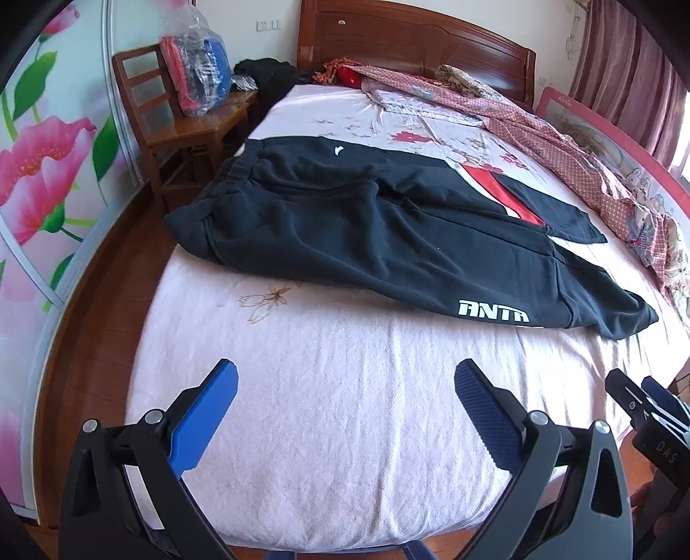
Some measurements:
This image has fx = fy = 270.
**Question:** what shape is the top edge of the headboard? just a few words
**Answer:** a gentle curve

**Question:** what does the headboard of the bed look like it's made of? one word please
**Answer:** wood

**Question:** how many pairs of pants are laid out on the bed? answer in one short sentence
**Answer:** there is one pair of pants on the bed.

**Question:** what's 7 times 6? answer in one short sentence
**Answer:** 7 times 6 is 42.

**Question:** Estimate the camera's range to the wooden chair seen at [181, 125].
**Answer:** It's 0.77 m away.

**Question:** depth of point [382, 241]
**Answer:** Maybe 0.30 m.

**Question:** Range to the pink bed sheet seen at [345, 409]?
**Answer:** Around 0.20 m.

